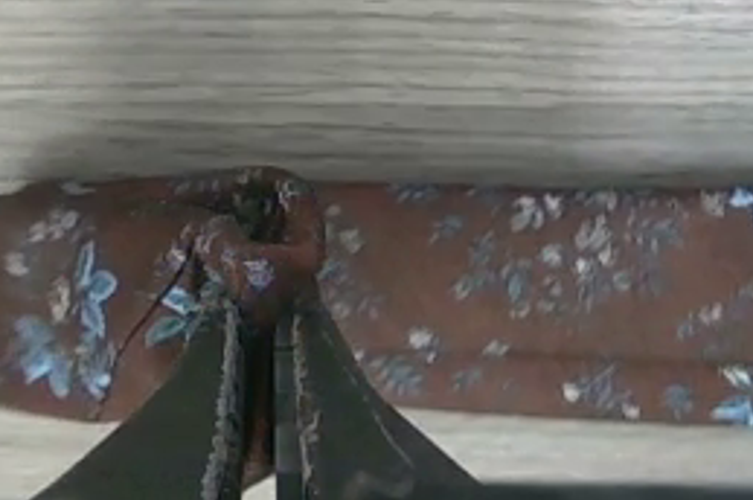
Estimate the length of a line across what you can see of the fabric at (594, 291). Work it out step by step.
True size ≈ 4.0 cm
Endpoints: (592, 416), (597, 190)
Size in pixels = √((597 − 592)² + (416 − 190)²) = 226 px
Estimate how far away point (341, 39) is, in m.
0.19
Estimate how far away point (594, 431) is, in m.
0.21
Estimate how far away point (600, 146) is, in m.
0.19
